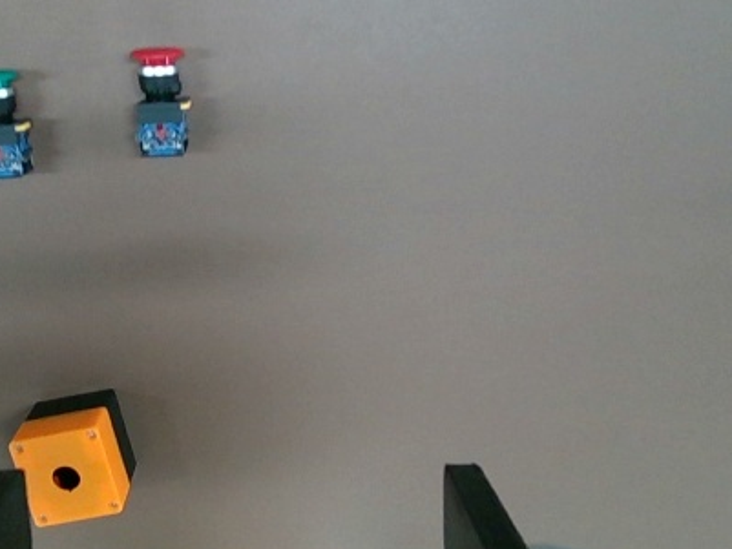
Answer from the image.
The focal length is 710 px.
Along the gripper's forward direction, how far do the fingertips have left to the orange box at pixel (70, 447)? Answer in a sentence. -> Projected onto the approach axis, the distance from the fingertips to the orange box comes to 14.4 inches.
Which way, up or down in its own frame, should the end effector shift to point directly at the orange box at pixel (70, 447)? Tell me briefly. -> Go down.
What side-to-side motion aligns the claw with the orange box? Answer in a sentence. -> I need to move sideways to line up with the orange box, and the move is 5.9 inches left.
